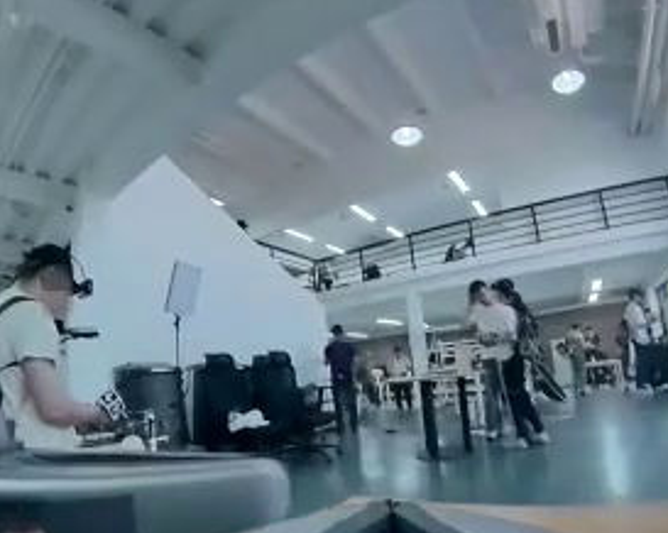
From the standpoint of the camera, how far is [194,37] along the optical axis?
182.7 centimetres

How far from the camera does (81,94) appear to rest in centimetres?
206.7

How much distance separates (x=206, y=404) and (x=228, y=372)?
1.363 ft

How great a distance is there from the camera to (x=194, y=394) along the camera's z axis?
3.21 metres

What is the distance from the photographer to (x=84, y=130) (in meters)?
2.38

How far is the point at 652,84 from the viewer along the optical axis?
4152 mm

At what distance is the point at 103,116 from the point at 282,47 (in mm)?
1367

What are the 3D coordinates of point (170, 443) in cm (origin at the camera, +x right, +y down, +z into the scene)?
(-138.6, 139.7, 273.5)

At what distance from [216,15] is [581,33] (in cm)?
504.8

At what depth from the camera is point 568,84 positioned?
15.845 ft

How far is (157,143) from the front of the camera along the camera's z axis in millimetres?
2323

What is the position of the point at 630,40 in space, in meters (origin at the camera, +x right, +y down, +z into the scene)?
(4.073, -3.508, 4.012)

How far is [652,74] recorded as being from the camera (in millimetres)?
3984

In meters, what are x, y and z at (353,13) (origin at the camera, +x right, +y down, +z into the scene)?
(0.054, -1.114, 1.505)

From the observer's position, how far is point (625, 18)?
3.73 m
